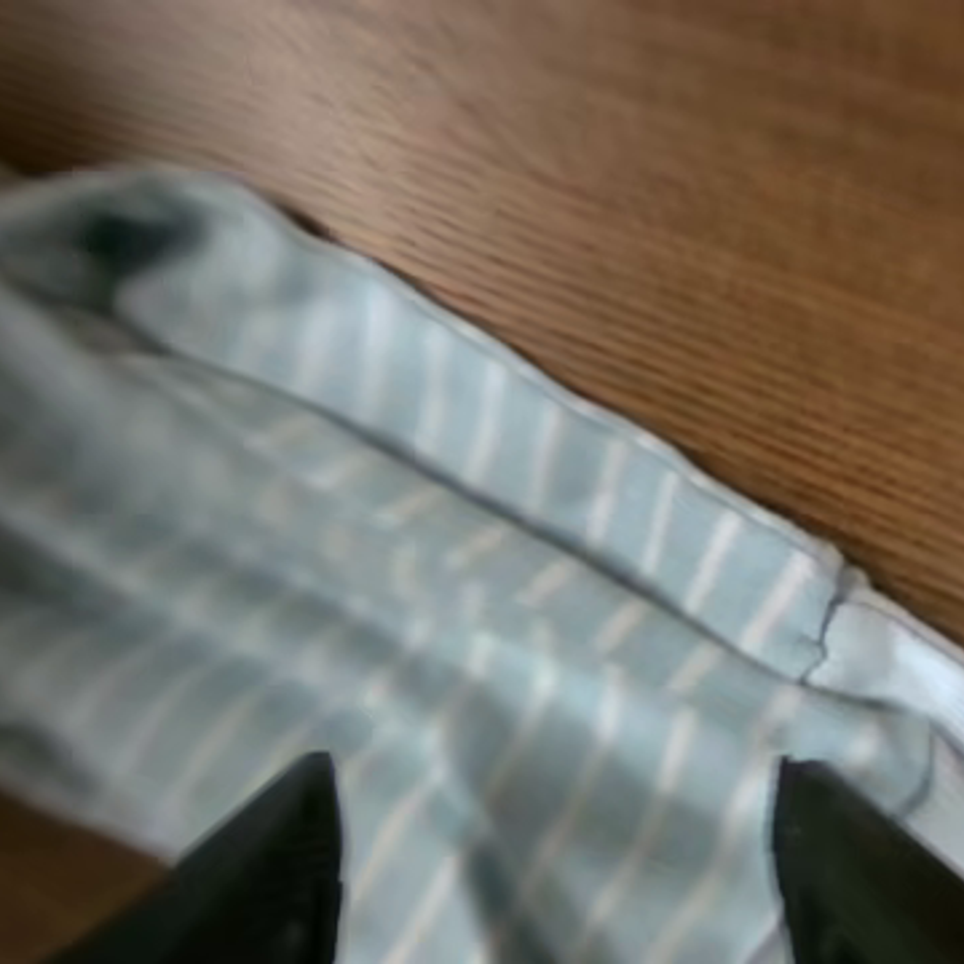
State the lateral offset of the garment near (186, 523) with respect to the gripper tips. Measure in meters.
Left 0.054m.

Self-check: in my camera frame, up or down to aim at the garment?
Up.

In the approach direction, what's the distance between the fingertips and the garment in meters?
Approx. 0.033m.

